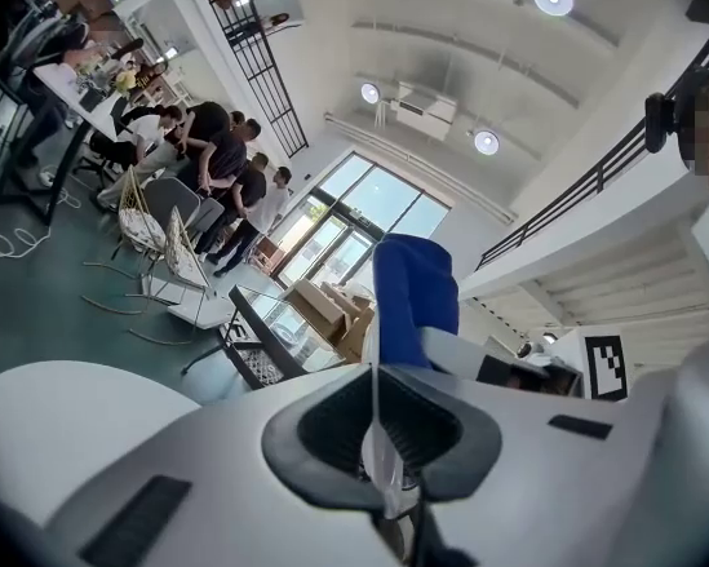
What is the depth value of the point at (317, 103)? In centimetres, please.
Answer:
The camera is 428.8 centimetres from the point at (317, 103).
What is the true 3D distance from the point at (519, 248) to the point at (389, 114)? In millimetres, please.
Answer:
The distance is about 5277 millimetres.
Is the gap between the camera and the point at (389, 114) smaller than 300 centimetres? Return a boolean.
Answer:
false
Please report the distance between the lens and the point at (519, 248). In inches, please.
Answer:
Estimated at 74.7 inches.
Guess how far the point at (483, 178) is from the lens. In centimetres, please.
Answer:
It's roughly 393.2 centimetres from the lens.
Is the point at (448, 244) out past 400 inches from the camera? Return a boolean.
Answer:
false
